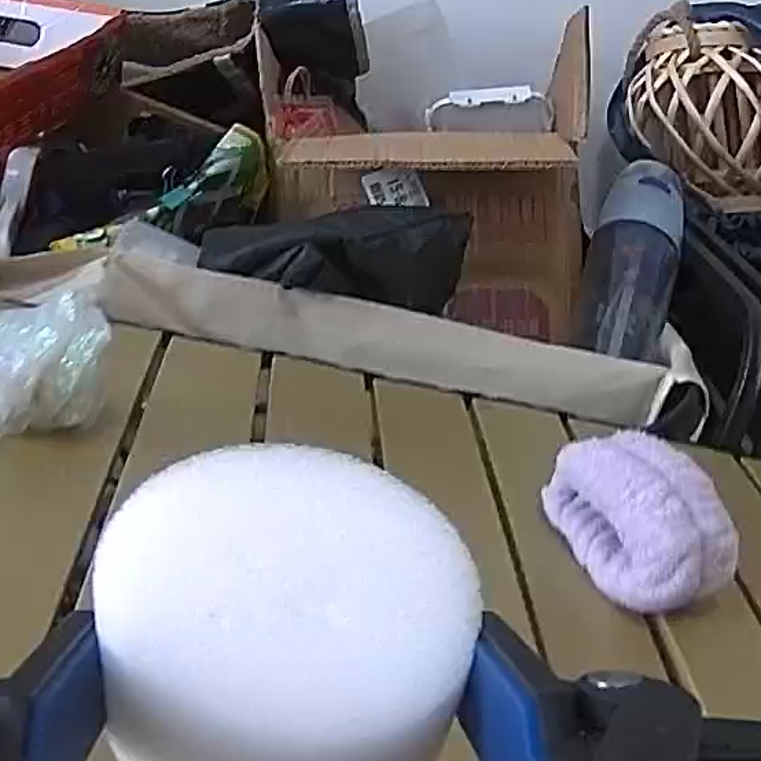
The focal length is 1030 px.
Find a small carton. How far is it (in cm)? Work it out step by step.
Location: (503, 206)
Opposite edges: (273, 162), (579, 176)
Span in the image = √((579 − 273)² + (176 − 162)²) = 306 px
Physical span ≈ 23.2 cm
Distance from the camera = focal length × physical span / span in the image = 1030 × 23.2 / 306 = 78.1 cm
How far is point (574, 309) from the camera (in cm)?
73.5
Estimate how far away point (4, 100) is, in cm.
69.0
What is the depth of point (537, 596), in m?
0.417
